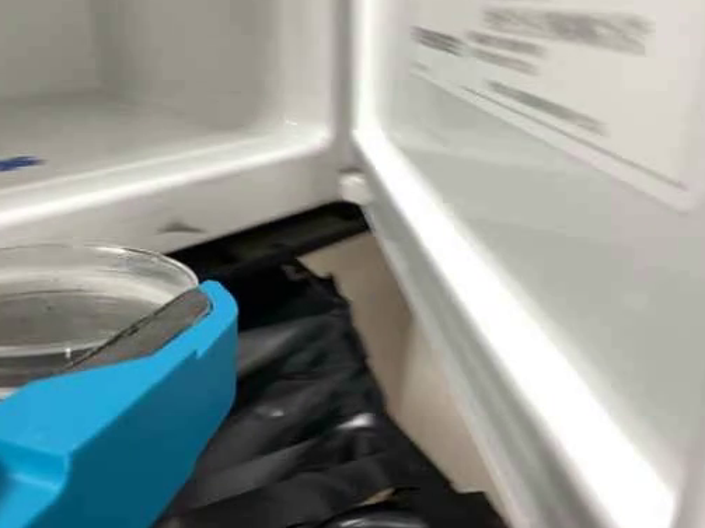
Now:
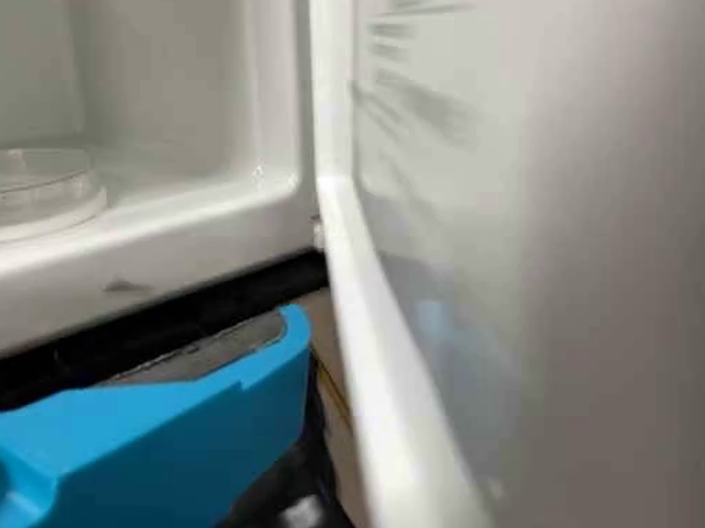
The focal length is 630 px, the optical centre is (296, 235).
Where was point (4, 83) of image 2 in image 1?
[20, 37]
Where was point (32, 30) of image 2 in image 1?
out of view
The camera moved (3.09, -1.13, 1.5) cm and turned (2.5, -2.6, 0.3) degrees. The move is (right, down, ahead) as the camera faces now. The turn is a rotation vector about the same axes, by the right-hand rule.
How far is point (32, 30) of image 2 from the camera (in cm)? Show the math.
Match in image 1: out of view, so can't triangulate
Estimated depth ~ 45.8 cm
